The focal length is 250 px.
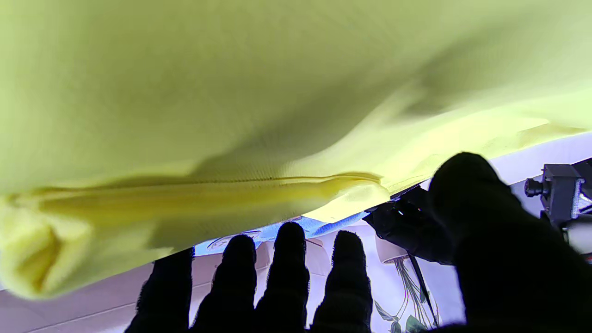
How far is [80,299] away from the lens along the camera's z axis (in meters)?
0.374

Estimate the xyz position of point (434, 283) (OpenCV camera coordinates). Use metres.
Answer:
(0.540, 0.425, 0.904)

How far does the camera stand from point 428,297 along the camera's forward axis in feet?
2.868

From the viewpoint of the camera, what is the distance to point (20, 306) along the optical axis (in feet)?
1.112

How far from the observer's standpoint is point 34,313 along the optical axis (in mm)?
343

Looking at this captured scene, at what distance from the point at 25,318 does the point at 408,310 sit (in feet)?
3.062

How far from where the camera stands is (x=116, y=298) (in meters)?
0.397

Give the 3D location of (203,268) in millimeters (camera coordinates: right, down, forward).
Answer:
(-158, 200, 490)

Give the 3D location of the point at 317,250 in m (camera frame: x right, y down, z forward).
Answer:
(0.095, 0.253, 0.753)

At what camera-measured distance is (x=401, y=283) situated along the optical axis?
86.3 cm

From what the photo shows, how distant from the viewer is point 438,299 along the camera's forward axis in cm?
88.1

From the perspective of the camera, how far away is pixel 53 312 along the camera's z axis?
352mm

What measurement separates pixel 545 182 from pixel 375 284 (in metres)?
0.714

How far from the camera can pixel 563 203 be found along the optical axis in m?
0.208

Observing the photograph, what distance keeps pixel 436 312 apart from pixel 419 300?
0.074 meters
